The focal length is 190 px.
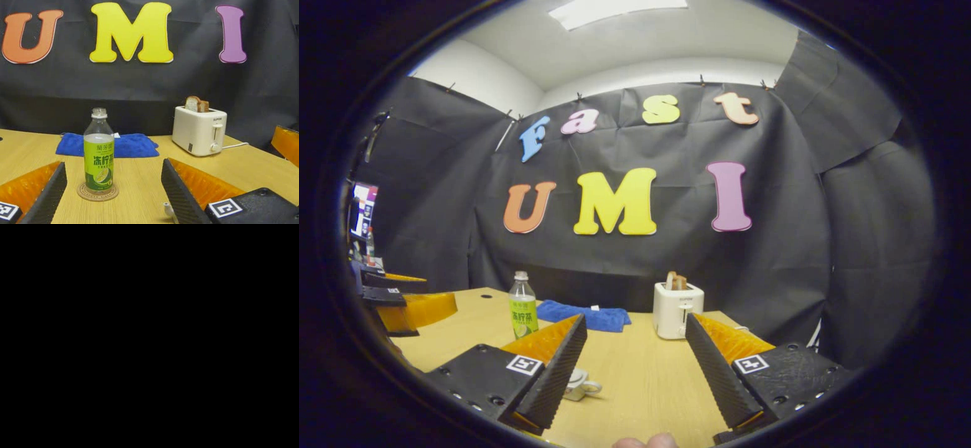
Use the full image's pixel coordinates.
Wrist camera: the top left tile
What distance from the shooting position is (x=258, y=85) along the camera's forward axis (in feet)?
2.562

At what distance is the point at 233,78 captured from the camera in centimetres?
76.1

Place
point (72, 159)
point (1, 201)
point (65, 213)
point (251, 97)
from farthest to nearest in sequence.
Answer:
point (251, 97) → point (72, 159) → point (65, 213) → point (1, 201)

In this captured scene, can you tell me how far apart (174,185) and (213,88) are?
0.698 meters

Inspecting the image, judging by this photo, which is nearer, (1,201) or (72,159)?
(1,201)

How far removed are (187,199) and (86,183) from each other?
0.968 ft

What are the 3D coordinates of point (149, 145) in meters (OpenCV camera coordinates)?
(0.003, 0.129, 0.622)

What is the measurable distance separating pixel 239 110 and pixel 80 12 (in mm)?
846

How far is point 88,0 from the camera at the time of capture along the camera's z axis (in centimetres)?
62.1

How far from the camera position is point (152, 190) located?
1.252 ft

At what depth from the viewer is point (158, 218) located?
288 mm

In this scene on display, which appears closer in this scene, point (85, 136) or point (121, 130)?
point (85, 136)

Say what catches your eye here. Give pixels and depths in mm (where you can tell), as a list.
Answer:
- white toaster (199, 130): 544 mm
- round coaster (97, 192): 336 mm
- clear water bottle (98, 154)

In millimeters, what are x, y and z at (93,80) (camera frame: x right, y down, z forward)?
(-206, -131, 663)

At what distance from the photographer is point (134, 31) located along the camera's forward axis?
65.8 centimetres

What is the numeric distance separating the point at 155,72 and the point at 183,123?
0.237 metres

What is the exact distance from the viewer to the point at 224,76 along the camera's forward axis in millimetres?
749

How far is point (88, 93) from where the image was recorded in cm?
66.1
